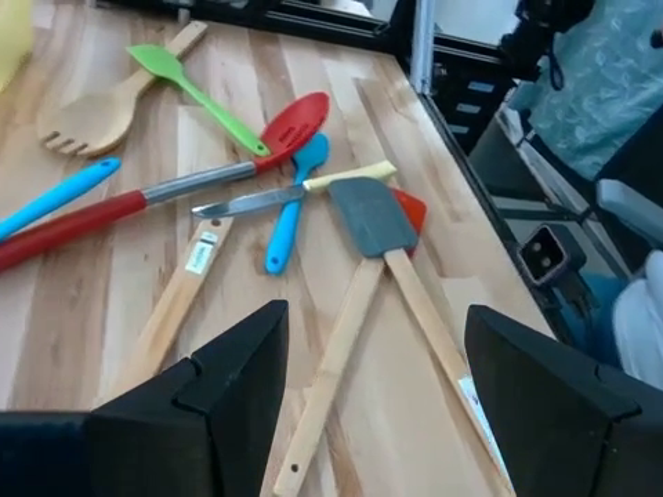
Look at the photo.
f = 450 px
- Could you estimate how far the spot at pixel (526, 392) is from the camera (cm)? A rough figure will do.
- 8 cm.
- How much distance lies between the red slotted spatula at (294, 126) and the spot at pixel (526, 392), point to point (cm)? A rough figure will do.
- 40 cm.
- Looking at this photo, what's the depth of the red slotted spatula at (294, 126) (cm)? A rough figure will do.
- 44 cm.
- Note to self: check how much farther the spot at pixel (348, 105) is from the camera than the spot at pixel (296, 164). Report lengths in cm. A rough figure will do.
- 11 cm.
- Give me the range from the camera to the spot at pixel (283, 370). Report lengths in cm. A rough figure will do.
- 10 cm.
- I need to know which of the spot at pixel (337, 315) and the spot at pixel (118, 332) is farther from the camera.
- The spot at pixel (337, 315).
- Let me know the depth of the spot at pixel (648, 218). Report lengths in cm. A rough figure will do.
- 77 cm.
